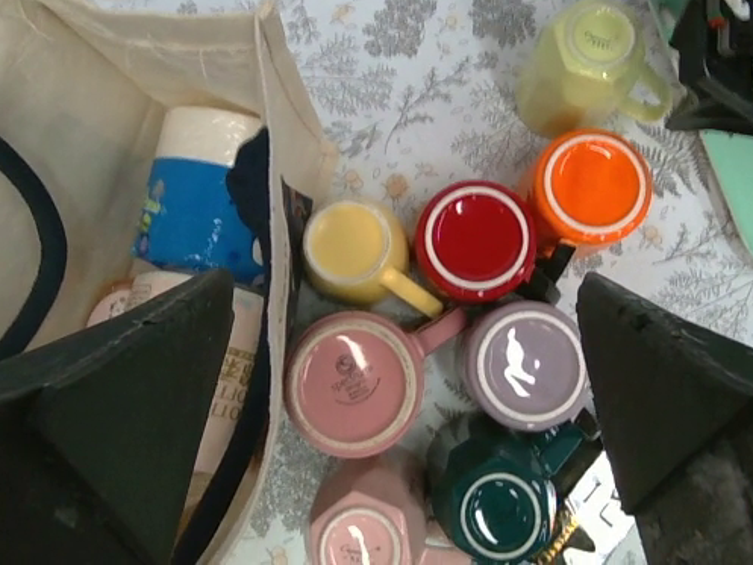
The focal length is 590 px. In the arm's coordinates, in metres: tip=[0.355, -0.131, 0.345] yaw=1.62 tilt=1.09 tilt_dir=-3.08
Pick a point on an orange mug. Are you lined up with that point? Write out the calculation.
Orange mug: pixel (585, 190)
Spot straight below the gripper: (409, 323)
Offset right in the picture ≈ 0.120 m
Offset up in the picture ≈ 0.088 m
Picture right, in the arm's axes = (cos(yaw), sin(yaw)) = (cos(1.62), sin(1.62)) = (-0.049, 0.999)
Picture up, in the arm's axes = (-sin(yaw), cos(yaw)) = (-0.999, -0.049)
Move = offset right × picture right + offset up × picture up = 0.120 × (-0.049, 0.999) + 0.088 × (-0.999, -0.049) = (-0.094, 0.116) m
Target = tip + move = (0.355, -0.131) + (-0.094, 0.116) = (0.261, -0.015) m
Length of the move = √((-0.094)² + 0.116²) = 0.149 m
Lined up (within 0.02 m)? 0.149 ≥ 0.02, so no
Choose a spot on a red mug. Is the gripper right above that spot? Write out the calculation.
Red mug: pixel (474, 243)
Spot straight below the gripper: (409, 323)
Offset right in the picture ≈ 0.044 m
Offset up in the picture ≈ 0.050 m
Picture right, in the arm's axes = (cos(yaw), sin(yaw)) = (cos(1.62), sin(1.62)) = (-0.049, 0.999)
Picture up, in the arm's axes = (-sin(yaw), cos(yaw)) = (-0.999, -0.049)
Move = offset right × picture right + offset up × picture up = 0.044 × (-0.049, 0.999) + 0.050 × (-0.999, -0.049) = (-0.052, 0.042) m
Target = tip + move = (0.355, -0.131) + (-0.052, 0.042) = (0.303, -0.089) m
Length of the move = √((-0.052)² + 0.042²) = 0.067 m
Lined up (within 0.02 m)? 0.067 ≥ 0.02, so no
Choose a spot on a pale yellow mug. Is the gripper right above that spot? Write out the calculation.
Pale yellow mug: pixel (582, 73)
Spot straight below the gripper: (409, 323)
Offset right in the picture ≈ 0.115 m
Offset up in the picture ≈ 0.161 m
Picture right, in the arm's axes = (cos(yaw), sin(yaw)) = (cos(1.62), sin(1.62)) = (-0.049, 0.999)
Picture up, in the arm's axes = (-sin(yaw), cos(yaw)) = (-0.999, -0.049)
Move = offset right × picture right + offset up × picture up = 0.115 × (-0.049, 0.999) + 0.161 × (-0.999, -0.049) = (-0.166, 0.107) m
Target = tip + move = (0.355, -0.131) + (-0.166, 0.107) = (0.189, -0.024) m
Length of the move = √((-0.166)² + 0.107²) = 0.197 m
Lined up (within 0.02 m)? 0.197 ≥ 0.02, so no
